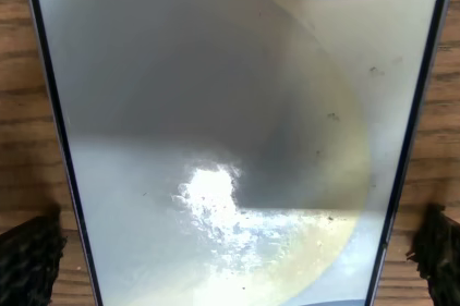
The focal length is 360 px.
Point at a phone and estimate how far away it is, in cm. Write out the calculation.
Location: (239, 77)
Opposite edges: (53, 109), (420, 109)
Apparent span = 420 − 53 = 367 px
True span ≈ 8.4 cm
Distance from the camera = focal length × true span ÷ apparent span = 360 × 8.4 ÷ 367 = 8.2 cm
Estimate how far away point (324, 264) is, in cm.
9.9
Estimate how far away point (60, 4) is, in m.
0.071
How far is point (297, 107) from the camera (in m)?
0.080
